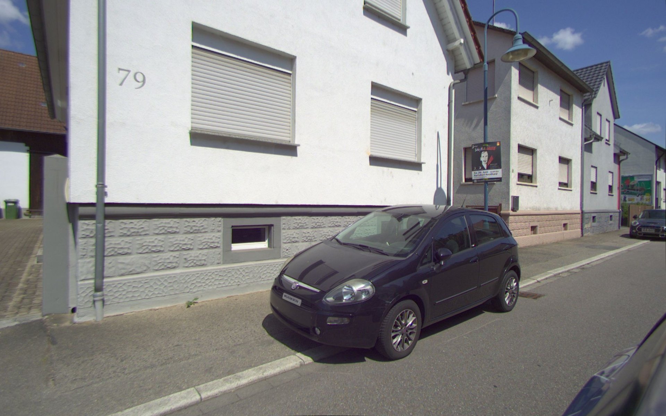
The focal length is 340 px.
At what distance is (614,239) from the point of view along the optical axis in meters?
15.1

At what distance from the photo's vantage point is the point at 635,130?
3400 centimetres

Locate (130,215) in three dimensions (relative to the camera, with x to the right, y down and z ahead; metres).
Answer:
(-2.54, 0.14, 4.41)

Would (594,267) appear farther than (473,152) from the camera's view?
Yes

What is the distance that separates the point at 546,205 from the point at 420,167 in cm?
838

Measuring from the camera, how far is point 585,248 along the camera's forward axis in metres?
11.9

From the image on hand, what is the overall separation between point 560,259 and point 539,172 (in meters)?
4.78

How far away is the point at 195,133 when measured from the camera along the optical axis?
4.88 meters

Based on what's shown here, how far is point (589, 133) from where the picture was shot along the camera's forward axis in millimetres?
16575

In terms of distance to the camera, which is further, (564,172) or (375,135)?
(564,172)

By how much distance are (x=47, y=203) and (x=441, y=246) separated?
500cm

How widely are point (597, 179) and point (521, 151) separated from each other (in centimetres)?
957

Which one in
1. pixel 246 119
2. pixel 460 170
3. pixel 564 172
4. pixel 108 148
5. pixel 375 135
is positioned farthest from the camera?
pixel 564 172

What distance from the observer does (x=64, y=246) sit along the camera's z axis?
14.0 feet

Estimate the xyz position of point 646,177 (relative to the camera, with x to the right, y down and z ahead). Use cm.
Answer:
(3070, -245, 3327)

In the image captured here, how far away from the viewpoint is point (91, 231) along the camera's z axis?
4157 millimetres

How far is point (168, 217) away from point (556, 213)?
15004 mm

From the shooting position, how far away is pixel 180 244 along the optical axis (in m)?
4.80

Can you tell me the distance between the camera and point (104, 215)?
166 inches

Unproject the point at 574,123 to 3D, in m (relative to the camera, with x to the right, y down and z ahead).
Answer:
(11.17, -3.50, 15.63)

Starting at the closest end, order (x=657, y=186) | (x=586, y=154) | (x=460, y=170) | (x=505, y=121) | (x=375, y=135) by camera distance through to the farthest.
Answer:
1. (x=375, y=135)
2. (x=505, y=121)
3. (x=460, y=170)
4. (x=586, y=154)
5. (x=657, y=186)

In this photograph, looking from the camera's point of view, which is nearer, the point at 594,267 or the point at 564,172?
the point at 594,267

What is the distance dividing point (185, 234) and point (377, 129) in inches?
174
